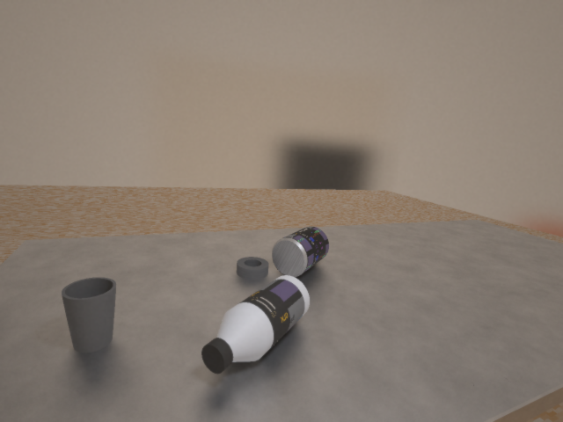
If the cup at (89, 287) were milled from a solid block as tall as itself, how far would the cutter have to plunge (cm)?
6.5 cm
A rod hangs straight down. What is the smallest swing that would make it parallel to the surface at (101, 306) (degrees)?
5 deg
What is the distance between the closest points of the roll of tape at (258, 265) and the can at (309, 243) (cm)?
0.9 cm
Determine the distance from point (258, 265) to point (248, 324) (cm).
25.5 cm
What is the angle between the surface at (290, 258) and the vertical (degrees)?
0 deg
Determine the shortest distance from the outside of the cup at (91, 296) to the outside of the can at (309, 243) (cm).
27.3 cm
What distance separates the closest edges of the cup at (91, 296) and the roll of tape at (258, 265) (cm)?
21.8 cm
